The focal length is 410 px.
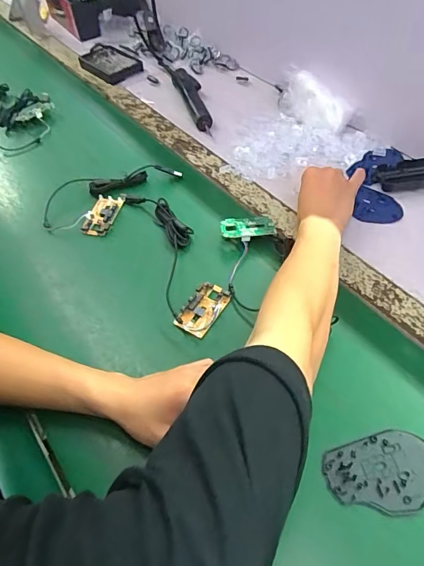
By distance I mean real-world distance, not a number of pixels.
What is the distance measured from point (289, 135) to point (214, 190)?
0.617 ft

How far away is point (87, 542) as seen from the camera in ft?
0.52

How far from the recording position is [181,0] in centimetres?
97.0

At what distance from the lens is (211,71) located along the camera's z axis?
3.149 feet

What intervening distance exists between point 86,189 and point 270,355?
526 millimetres

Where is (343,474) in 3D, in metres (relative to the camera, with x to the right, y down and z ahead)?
(0.130, 0.189, 0.404)

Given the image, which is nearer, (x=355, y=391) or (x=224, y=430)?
(x=224, y=430)

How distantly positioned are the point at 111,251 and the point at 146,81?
497mm

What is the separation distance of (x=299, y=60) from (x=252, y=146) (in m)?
0.21

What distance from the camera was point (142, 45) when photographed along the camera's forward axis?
103.4 centimetres

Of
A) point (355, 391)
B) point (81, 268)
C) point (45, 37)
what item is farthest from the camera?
point (45, 37)

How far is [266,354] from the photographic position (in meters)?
0.31

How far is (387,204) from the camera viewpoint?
64.3 centimetres

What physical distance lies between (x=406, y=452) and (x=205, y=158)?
21.66 inches

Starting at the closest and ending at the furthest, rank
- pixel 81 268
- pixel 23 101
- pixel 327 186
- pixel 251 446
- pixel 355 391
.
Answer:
pixel 251 446 < pixel 355 391 < pixel 327 186 < pixel 81 268 < pixel 23 101

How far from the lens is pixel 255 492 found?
218 mm

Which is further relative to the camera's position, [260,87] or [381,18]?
[260,87]

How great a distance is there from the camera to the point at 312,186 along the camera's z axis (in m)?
0.59

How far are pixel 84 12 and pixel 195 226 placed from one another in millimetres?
862

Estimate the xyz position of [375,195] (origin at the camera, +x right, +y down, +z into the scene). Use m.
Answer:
(0.261, -0.139, 0.650)

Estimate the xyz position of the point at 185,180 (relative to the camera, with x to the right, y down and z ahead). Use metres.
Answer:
(-0.047, -0.179, 0.708)

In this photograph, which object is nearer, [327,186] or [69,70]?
[327,186]

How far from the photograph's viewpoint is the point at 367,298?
0.53 m
